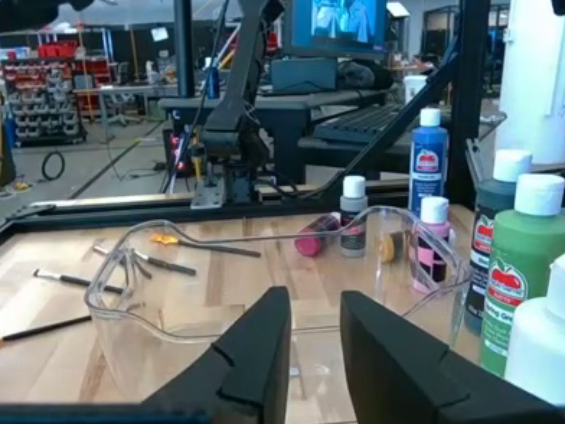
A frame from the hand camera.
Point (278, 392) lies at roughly 8 centimeters from the camera.
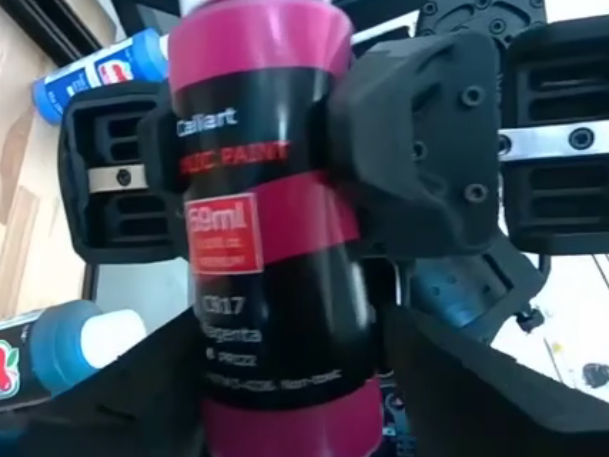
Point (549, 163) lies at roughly 14 centimeters from the camera.
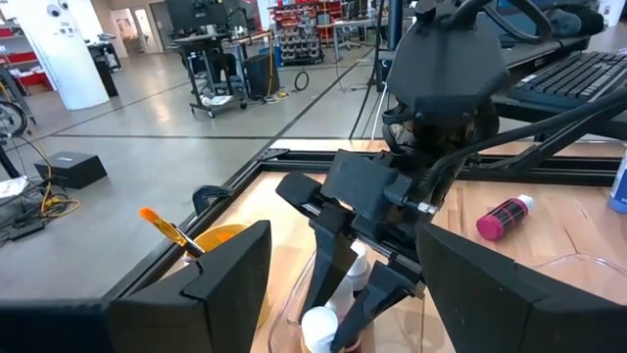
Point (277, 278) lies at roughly 43 centimeters from the camera.
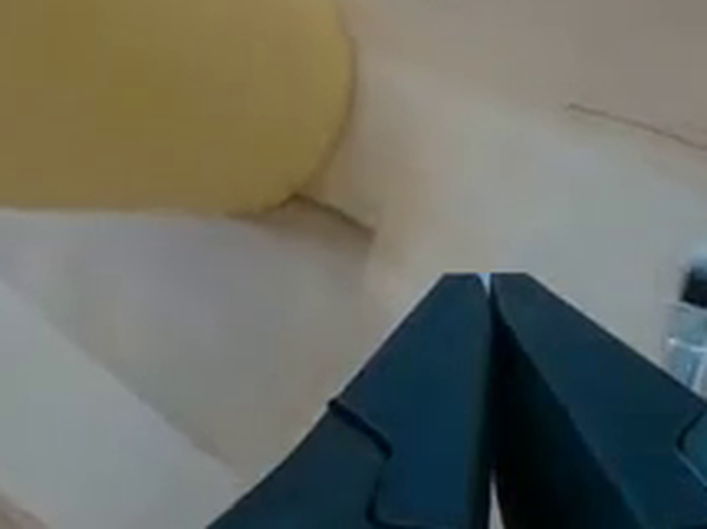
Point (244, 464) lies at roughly 21 centimeters from the camera.
